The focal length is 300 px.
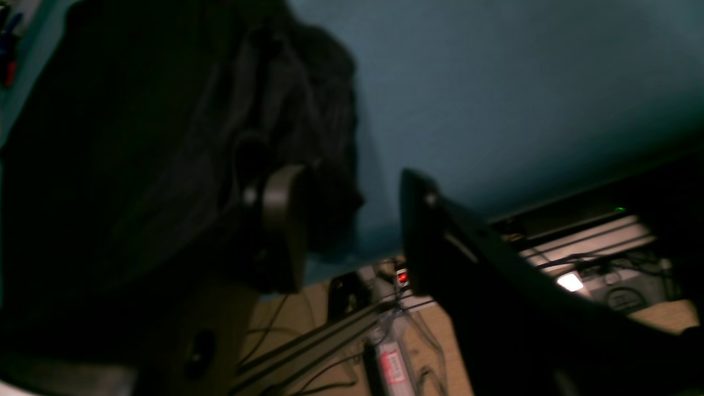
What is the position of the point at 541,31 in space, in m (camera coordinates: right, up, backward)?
(0.079, 0.069, -0.126)

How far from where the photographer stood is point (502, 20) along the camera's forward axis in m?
0.134

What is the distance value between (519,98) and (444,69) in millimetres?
36

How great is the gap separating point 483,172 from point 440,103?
0.127 feet

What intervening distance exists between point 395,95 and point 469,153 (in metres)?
0.048

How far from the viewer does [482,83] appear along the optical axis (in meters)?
0.135

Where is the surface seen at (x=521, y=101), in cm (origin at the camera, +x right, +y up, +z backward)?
(7.1, 4.0, -12.7)

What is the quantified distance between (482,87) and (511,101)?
14 millimetres

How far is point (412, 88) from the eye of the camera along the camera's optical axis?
150mm

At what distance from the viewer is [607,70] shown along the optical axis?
0.114 m

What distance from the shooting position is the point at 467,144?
135 millimetres

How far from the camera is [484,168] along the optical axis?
131 millimetres

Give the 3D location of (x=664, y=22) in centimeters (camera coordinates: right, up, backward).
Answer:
(11.3, 6.3, -10.7)

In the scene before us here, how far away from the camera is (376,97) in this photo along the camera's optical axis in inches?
6.18

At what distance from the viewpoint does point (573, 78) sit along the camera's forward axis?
4.68 inches

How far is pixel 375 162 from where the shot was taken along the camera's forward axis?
153 millimetres

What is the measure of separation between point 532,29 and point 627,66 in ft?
0.125
